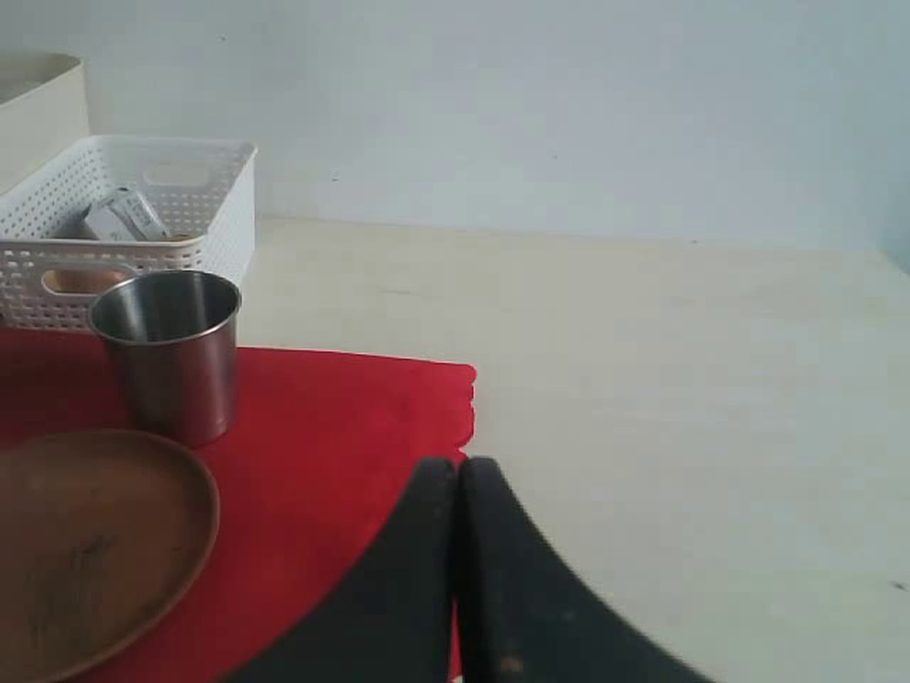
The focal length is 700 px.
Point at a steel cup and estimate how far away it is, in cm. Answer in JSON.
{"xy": [172, 349], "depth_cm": 35.2}
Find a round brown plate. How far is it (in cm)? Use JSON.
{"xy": [87, 547], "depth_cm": 33.0}
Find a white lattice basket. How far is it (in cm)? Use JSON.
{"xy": [225, 228], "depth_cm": 50.2}
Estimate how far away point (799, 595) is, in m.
0.343
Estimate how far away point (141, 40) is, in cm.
62.4
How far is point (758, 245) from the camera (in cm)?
69.7
